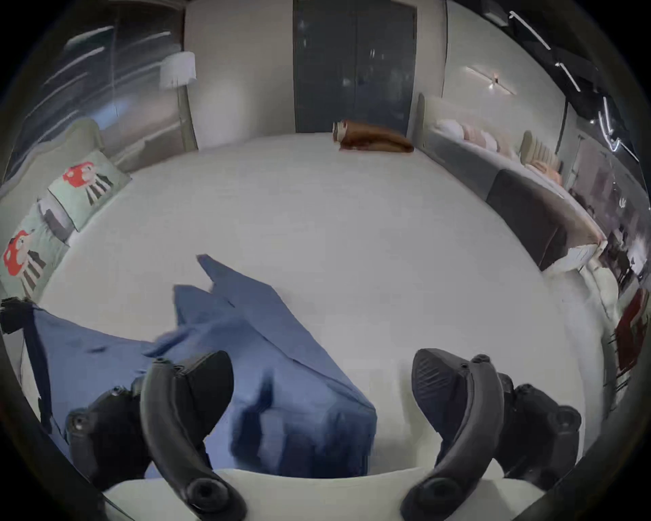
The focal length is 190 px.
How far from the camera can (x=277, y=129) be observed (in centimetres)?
198.4

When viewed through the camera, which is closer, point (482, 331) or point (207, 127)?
point (482, 331)

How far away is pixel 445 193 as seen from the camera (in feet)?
1.25

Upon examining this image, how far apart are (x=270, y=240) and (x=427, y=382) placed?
0.23 m

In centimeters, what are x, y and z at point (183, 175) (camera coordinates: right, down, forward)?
(-47.3, -28.5, 48.8)

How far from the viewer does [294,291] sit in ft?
0.65

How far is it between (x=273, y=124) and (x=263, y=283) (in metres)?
2.49

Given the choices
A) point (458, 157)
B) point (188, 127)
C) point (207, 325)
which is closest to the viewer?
point (207, 325)

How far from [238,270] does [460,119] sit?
9.609ft

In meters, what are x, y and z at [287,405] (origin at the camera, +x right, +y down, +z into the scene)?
(-0.027, 0.104, 0.112)

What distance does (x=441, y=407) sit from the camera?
58 millimetres

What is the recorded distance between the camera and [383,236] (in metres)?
0.26

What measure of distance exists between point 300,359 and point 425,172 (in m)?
0.56

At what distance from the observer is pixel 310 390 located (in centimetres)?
12.2

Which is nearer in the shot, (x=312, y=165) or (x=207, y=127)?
(x=312, y=165)

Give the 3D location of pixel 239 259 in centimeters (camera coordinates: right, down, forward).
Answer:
(-10.9, -0.3, 22.9)

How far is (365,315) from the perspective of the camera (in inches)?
7.12

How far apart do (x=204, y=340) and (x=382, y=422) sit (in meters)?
0.16

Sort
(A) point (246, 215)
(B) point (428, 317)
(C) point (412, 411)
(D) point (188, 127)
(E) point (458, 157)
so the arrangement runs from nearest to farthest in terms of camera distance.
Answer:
(C) point (412, 411) → (B) point (428, 317) → (A) point (246, 215) → (E) point (458, 157) → (D) point (188, 127)

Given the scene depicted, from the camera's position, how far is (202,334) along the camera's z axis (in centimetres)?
14.2

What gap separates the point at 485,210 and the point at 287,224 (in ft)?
1.47

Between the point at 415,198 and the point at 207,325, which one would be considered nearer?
the point at 207,325

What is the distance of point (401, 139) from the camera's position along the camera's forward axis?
22.35 inches
